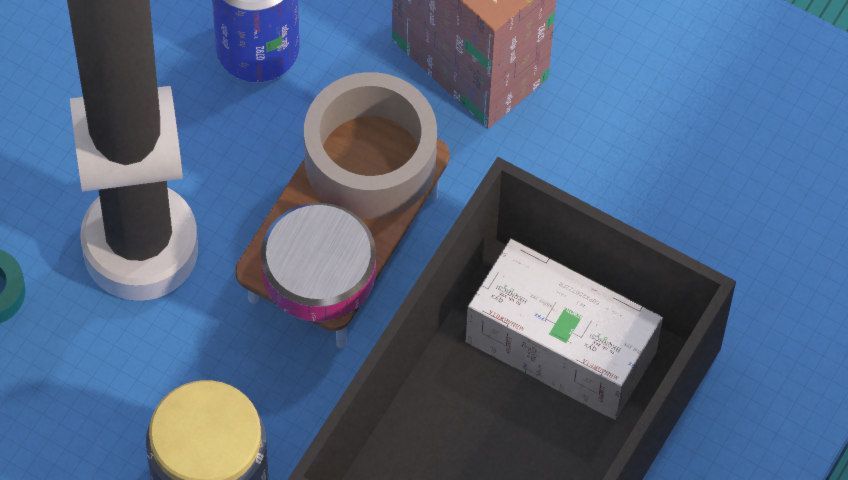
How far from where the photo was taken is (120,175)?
2.479 metres

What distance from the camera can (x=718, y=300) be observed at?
2521 mm

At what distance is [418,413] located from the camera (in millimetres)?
2605

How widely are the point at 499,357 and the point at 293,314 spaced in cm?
16.7

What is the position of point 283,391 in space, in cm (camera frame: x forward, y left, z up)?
(261.4, 10.6, -11.4)

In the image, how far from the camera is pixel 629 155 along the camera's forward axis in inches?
106.60

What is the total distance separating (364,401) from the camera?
2.520 meters

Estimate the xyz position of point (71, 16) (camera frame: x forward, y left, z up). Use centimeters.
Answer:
(218.8, 22.2, 14.1)

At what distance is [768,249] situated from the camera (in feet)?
8.771

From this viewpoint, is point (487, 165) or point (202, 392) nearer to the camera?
point (202, 392)

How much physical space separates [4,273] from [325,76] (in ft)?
0.990

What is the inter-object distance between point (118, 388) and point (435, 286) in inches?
10.16

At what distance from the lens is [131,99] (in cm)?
231.9

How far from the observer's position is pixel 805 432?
2.607 metres

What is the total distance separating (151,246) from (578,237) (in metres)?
0.320
